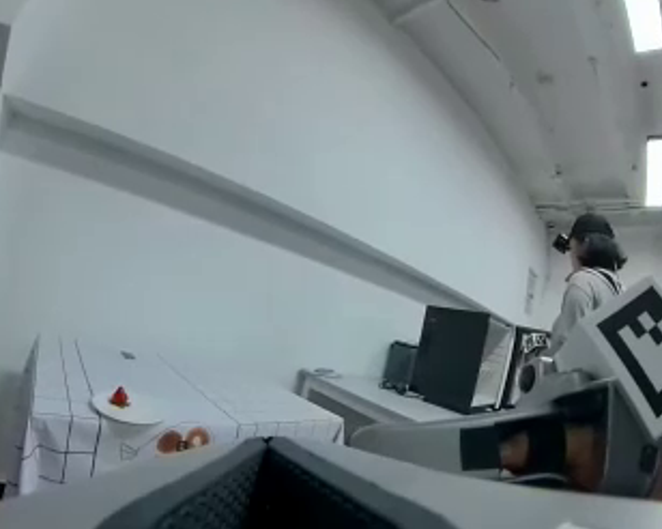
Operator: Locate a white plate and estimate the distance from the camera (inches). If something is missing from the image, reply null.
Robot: (138, 411), 19.7 inches
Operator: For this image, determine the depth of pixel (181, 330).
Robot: 45.2 inches.
